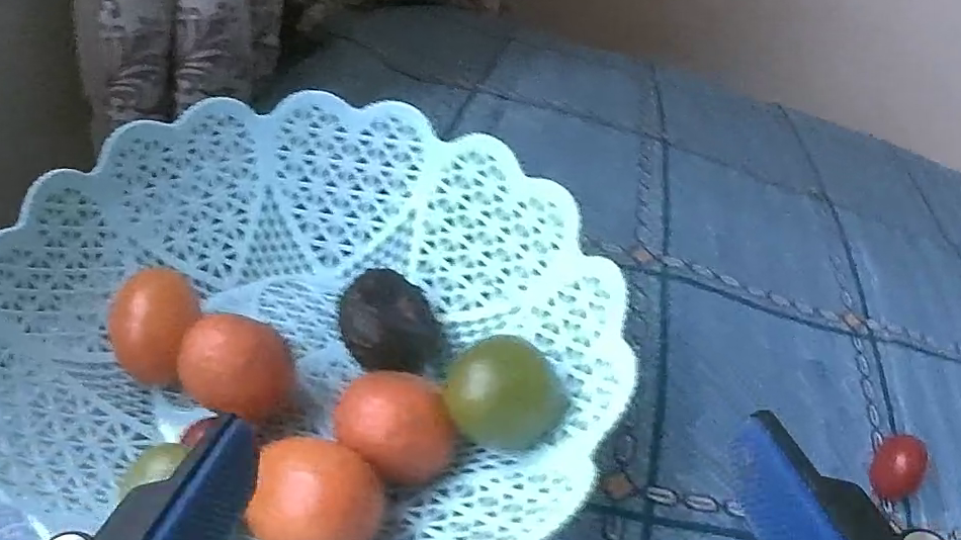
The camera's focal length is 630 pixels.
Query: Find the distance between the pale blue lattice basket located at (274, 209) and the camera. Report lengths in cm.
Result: 26.0 cm
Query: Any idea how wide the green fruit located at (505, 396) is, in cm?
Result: 3.1 cm
